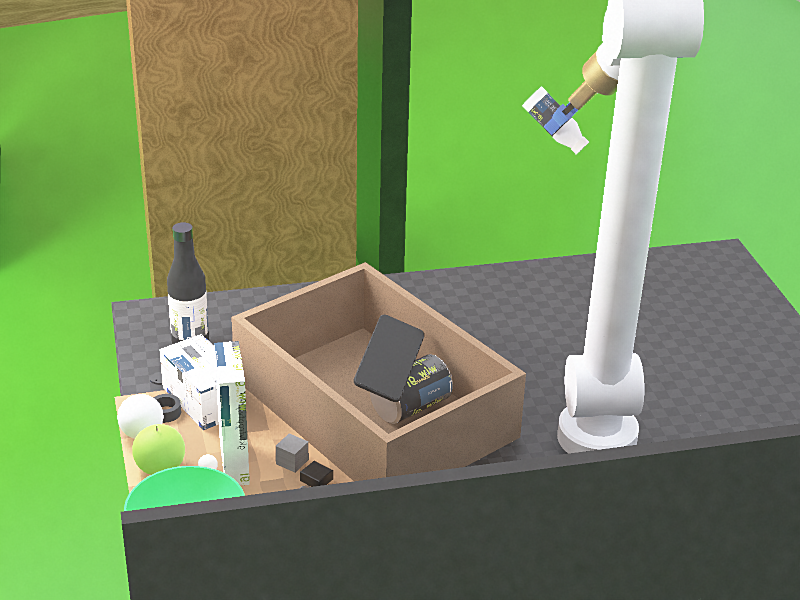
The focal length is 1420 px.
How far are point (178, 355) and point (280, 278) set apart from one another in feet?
4.467

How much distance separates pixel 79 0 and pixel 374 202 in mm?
2248

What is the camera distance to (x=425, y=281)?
2493 millimetres

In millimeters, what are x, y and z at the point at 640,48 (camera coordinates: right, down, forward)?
(291, -304, 1723)

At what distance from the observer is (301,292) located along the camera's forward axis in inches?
88.10

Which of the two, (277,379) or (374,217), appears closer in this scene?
(277,379)

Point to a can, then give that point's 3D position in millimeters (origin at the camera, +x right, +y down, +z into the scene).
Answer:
(417,390), at (26, 135, 2130)

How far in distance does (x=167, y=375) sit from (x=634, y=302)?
0.725m

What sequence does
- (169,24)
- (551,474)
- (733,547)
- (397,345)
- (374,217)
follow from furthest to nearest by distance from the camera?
1. (374,217)
2. (169,24)
3. (397,345)
4. (733,547)
5. (551,474)

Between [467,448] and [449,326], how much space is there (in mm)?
205

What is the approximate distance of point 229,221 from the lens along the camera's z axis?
133.75 inches

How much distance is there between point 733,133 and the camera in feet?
15.574

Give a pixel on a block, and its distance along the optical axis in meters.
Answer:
(316,474), 2.028 meters

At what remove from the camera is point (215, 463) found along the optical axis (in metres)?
2.041

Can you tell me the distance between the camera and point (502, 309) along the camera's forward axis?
242.6cm

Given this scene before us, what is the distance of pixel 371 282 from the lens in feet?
7.535

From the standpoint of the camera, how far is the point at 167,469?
1.987 m

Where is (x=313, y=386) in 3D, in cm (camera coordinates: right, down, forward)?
(-12.4, 12.4, 204.5)

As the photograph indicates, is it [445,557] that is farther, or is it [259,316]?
[259,316]
